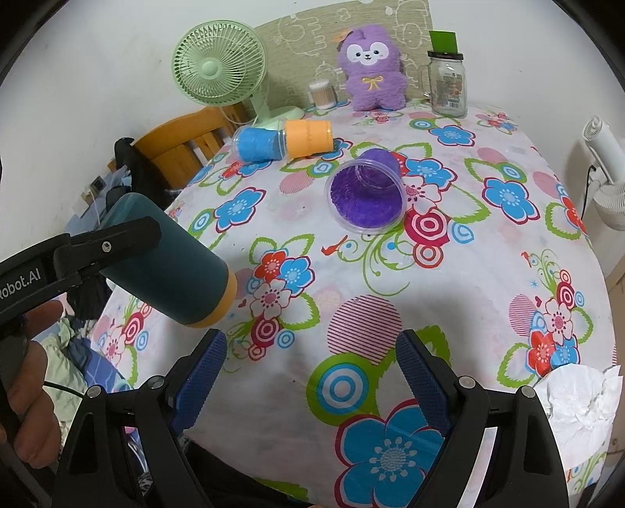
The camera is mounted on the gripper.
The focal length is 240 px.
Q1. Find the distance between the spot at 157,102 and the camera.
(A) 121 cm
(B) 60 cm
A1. B

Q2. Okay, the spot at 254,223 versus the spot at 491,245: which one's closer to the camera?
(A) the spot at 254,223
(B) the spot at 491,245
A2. B

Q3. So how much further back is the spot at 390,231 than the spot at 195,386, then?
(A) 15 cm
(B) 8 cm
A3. A

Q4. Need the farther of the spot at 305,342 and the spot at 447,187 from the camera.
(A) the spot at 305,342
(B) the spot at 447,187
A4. B

